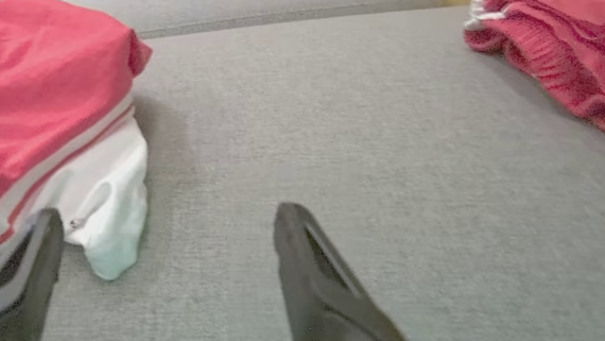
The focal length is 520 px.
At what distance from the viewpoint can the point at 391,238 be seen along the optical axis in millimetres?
234

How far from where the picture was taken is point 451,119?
0.310 m

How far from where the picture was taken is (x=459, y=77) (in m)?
0.354

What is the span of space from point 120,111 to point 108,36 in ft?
0.125

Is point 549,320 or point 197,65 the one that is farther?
point 197,65

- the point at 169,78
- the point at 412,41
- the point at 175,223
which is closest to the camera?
the point at 175,223

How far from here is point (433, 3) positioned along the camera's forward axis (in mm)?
713

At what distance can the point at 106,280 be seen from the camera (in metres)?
0.208

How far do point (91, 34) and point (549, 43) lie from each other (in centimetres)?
23.7

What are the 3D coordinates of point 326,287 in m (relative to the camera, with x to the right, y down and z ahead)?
(0.004, 0.019, 0.087)

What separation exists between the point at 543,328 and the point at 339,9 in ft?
1.725

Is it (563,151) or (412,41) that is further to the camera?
(412,41)

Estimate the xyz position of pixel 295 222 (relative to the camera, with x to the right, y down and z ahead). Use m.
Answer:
(-0.002, 0.010, 0.102)

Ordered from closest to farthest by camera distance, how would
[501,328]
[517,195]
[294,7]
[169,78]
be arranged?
[501,328] → [517,195] → [169,78] → [294,7]

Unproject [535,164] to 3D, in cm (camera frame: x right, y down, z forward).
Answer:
(10.5, -0.3, 27.9)

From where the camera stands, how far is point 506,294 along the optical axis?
216 millimetres

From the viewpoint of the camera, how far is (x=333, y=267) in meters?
0.094

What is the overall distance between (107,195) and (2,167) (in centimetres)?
4.8

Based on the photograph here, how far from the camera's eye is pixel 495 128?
30.3 centimetres

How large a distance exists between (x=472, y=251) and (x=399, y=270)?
31 millimetres

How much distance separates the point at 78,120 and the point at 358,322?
188 mm

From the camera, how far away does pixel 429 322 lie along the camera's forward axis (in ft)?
0.671

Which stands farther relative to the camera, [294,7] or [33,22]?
[294,7]
